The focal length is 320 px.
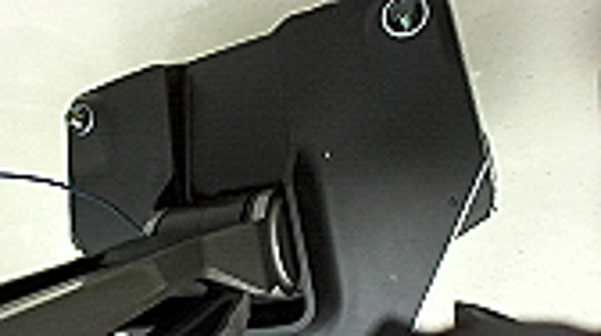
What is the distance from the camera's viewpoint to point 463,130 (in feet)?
1.214

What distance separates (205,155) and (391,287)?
0.331 meters

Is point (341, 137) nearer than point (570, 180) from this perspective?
Yes

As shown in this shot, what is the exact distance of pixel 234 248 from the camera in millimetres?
300

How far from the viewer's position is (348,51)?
412 millimetres

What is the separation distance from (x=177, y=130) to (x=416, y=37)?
0.370 metres

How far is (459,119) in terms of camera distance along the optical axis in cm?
37.2

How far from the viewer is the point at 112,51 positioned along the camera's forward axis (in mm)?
860

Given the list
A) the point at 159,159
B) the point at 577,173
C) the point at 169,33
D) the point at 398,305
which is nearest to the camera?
the point at 398,305

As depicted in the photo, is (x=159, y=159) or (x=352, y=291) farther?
(x=159, y=159)

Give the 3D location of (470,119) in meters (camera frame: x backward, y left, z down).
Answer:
(-0.369, -0.194, -0.055)

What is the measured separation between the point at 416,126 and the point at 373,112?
53 mm

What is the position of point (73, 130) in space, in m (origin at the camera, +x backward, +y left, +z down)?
(-0.564, 0.396, -0.065)

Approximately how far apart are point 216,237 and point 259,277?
69mm

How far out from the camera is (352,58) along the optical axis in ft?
1.345

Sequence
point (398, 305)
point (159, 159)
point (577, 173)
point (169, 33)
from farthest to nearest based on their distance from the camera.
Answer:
1. point (169, 33)
2. point (577, 173)
3. point (159, 159)
4. point (398, 305)

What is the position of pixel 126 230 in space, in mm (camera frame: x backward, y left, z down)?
(-510, 273, 100)

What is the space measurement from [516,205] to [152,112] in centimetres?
67.3

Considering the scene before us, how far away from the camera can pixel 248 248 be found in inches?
12.43

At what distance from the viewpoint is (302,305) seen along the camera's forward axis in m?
0.393

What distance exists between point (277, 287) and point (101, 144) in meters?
0.403

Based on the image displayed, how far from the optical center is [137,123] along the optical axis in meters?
0.523

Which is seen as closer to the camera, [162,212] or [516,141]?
[162,212]
